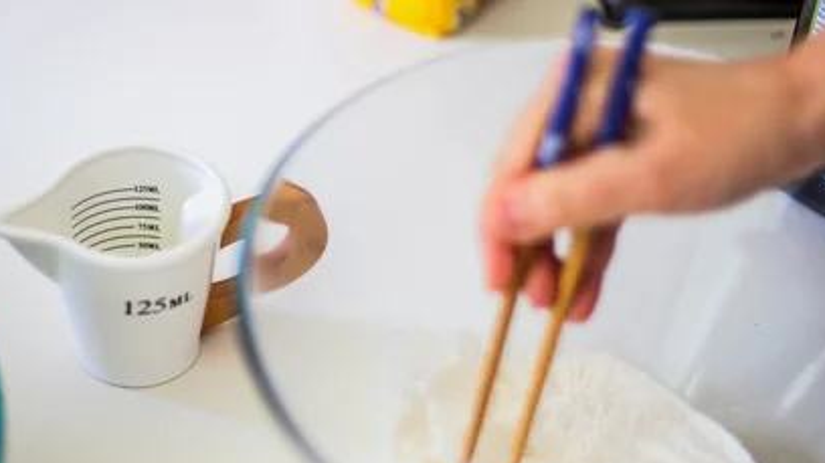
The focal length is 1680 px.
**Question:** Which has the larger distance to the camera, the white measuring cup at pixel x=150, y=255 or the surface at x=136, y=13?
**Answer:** the surface at x=136, y=13

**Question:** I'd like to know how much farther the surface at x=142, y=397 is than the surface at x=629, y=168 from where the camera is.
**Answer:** 15.2 cm

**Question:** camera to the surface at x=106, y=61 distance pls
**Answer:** 74.3 cm

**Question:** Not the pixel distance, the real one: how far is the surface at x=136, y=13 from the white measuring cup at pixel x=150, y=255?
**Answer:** 26.3 cm

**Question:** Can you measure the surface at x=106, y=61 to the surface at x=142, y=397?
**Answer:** 20.9 cm

